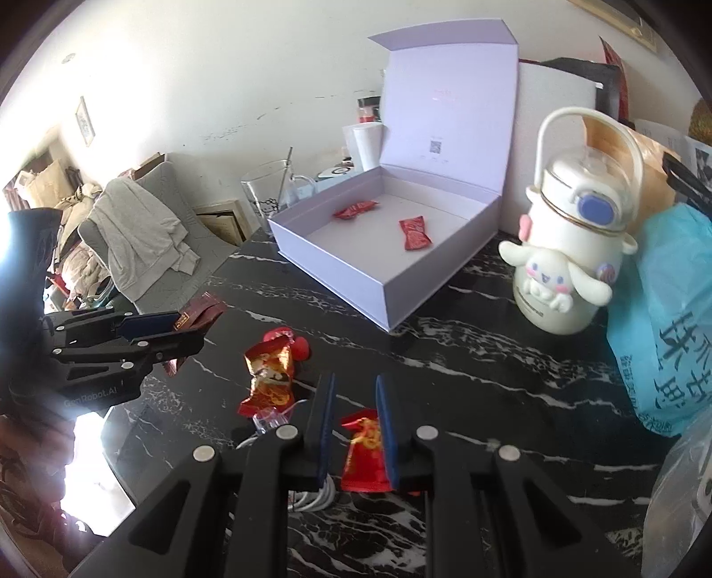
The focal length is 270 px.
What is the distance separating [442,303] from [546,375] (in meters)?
0.126

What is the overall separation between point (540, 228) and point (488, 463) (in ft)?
0.579

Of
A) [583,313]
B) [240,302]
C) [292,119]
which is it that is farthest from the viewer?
[292,119]

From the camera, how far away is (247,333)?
11.33 inches

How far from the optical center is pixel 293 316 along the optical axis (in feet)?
0.961

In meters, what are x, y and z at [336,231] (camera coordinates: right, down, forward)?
(-0.026, -0.111, 0.389)

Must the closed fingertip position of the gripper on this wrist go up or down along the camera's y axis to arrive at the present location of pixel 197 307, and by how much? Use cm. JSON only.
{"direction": "up", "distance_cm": 3.7}

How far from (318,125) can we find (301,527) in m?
0.760

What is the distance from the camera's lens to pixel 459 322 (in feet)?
0.808

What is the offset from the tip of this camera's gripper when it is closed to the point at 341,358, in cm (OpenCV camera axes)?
(-1.2, 1.0, 11.5)

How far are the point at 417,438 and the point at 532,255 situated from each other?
0.542 feet

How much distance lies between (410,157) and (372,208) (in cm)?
10.5

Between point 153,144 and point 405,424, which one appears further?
point 153,144

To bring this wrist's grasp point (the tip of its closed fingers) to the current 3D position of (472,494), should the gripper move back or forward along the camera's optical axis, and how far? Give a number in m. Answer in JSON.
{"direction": "back", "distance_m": 0.077}

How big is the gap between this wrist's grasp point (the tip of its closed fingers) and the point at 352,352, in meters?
0.117

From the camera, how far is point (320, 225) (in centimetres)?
40.3

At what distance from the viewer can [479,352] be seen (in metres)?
0.220

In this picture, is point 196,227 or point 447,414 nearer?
point 447,414

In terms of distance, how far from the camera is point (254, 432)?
206 millimetres

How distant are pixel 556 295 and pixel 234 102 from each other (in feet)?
2.949

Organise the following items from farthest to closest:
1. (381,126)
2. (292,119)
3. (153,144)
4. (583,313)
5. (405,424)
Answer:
(153,144)
(292,119)
(381,126)
(583,313)
(405,424)

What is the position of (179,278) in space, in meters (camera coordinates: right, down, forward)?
(-0.612, -0.103, 0.811)

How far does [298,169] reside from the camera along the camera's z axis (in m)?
0.706

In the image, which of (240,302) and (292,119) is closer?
(240,302)

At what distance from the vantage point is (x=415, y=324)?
25.6cm

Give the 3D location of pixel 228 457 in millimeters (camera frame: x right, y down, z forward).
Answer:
(-40, 47, 70)

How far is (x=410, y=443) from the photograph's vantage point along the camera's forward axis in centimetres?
7.8
